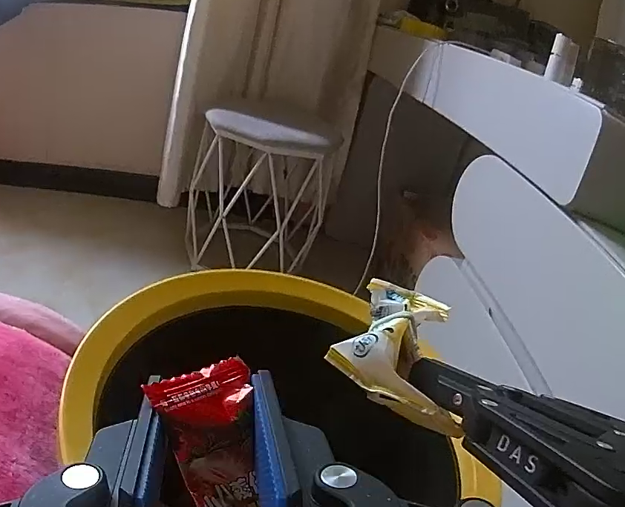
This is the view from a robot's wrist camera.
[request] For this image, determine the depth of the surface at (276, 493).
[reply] The camera is 7.2 centimeters from the surface at (276, 493).
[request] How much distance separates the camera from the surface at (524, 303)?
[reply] It's about 56.9 centimeters away.
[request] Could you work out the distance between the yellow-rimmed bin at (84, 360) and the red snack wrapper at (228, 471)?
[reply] Just about 15.0 centimeters.
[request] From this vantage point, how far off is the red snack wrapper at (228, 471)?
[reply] 10.4 centimeters from the camera.
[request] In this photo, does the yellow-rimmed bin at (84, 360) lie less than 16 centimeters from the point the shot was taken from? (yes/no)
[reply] no
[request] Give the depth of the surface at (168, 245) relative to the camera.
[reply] Maybe 127.0 centimeters.
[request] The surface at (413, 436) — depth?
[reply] I'd estimate 31.6 centimeters.
